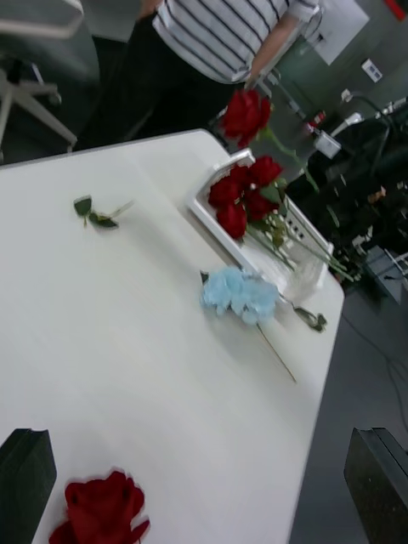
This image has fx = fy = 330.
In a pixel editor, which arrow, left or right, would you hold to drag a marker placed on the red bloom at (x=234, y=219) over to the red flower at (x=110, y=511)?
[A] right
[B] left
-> B
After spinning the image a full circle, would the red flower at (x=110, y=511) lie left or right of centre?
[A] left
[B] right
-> A
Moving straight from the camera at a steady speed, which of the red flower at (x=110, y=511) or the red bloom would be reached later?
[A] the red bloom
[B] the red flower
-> A
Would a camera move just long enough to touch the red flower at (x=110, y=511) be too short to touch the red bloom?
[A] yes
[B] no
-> A
